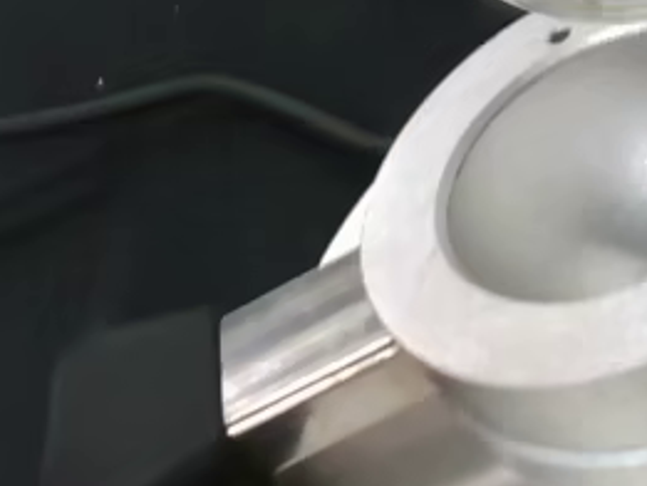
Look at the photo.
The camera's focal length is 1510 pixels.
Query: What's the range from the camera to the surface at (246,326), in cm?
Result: That's 23.0 centimetres.
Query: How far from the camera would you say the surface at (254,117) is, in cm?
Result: 48.7 centimetres from the camera.
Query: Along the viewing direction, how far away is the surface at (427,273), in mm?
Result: About 209 millimetres from the camera.
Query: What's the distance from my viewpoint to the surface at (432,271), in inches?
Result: Roughly 8.2 inches.
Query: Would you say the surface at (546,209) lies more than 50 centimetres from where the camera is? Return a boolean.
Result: False
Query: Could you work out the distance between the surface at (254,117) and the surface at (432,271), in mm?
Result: That's roughly 284 millimetres.
